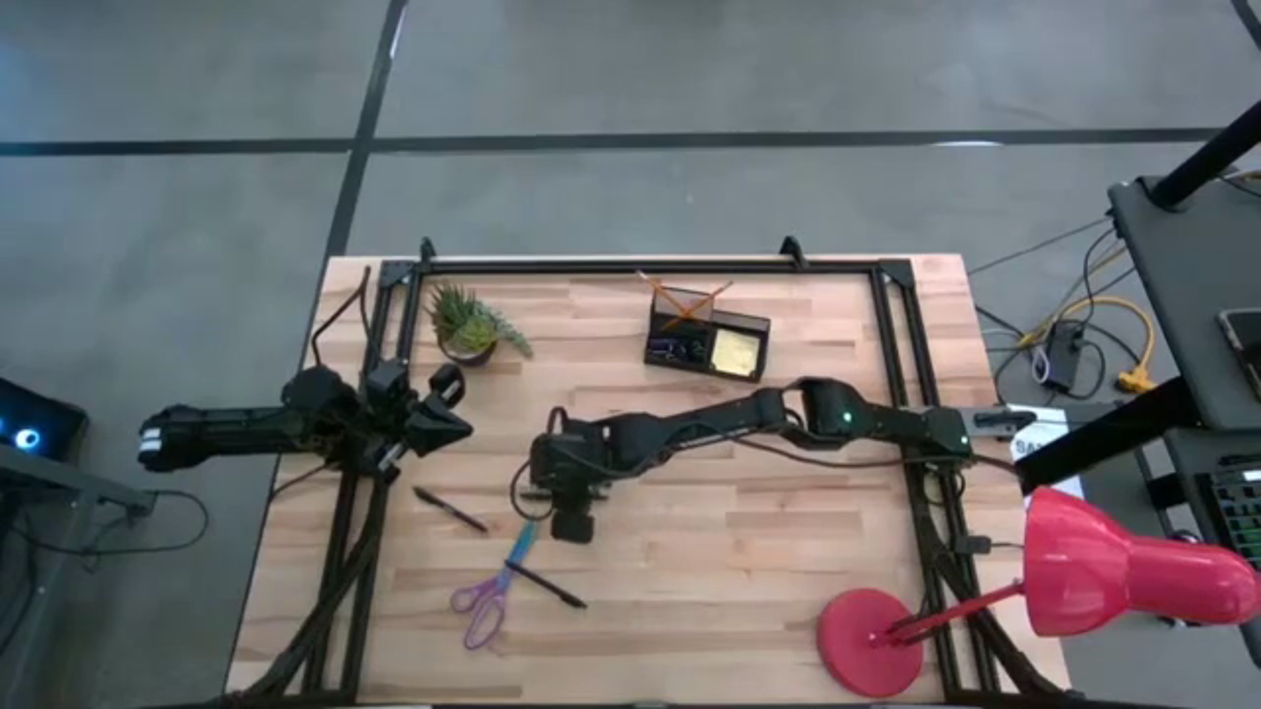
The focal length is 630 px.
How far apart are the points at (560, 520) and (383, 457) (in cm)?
26.8
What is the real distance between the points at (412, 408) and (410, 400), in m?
0.02
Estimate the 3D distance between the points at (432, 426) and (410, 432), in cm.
2.7
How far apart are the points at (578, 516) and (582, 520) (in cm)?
0.8
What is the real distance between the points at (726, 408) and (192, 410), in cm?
71.1
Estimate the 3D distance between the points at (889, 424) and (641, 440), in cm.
33.0
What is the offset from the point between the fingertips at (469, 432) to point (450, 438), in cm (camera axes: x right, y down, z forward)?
-2.6, 0.8, 0.4
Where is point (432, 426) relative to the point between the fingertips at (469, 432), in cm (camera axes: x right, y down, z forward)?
-4.7, -0.8, -0.1
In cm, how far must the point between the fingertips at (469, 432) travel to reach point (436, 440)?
4.9
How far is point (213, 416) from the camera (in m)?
0.84
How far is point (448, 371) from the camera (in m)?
0.85
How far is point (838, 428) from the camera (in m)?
0.75
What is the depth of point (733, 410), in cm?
76.5
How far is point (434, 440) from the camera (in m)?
0.81
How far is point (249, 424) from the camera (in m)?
0.84
